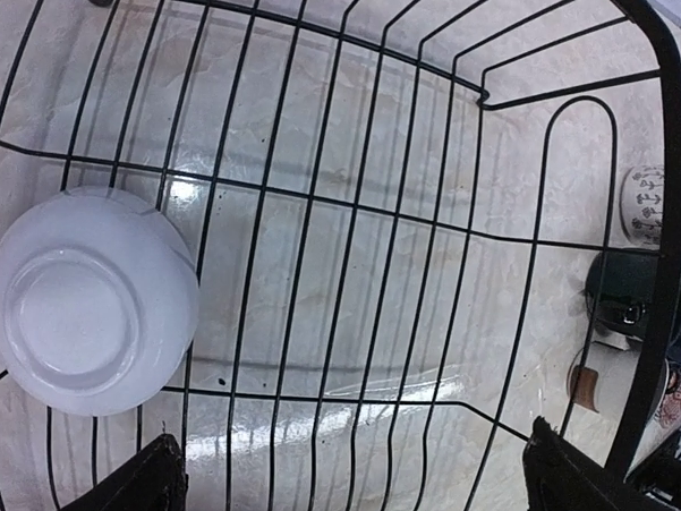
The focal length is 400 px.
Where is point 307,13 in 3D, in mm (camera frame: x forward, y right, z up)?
(223, -21, 154)

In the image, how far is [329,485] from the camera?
0.851ft

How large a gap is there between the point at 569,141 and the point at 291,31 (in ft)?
0.839

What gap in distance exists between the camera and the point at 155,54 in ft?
0.641

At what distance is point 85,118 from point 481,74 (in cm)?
27.2

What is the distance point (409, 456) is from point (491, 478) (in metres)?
0.111

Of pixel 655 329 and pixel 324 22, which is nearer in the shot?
pixel 655 329

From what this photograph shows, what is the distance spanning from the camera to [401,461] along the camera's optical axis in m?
0.279

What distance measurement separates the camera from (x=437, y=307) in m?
0.275

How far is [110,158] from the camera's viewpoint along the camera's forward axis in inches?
7.62

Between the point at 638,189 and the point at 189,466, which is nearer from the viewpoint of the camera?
the point at 189,466

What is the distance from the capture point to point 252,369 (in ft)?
0.765

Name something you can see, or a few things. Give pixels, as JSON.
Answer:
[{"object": "white bowl", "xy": [86, 301]}]

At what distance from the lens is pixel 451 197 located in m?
0.271

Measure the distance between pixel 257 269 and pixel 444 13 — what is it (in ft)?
0.752

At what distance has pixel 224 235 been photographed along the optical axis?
22.1cm

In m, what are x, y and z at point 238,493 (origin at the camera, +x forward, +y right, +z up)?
(0.236, -0.071, -0.163)
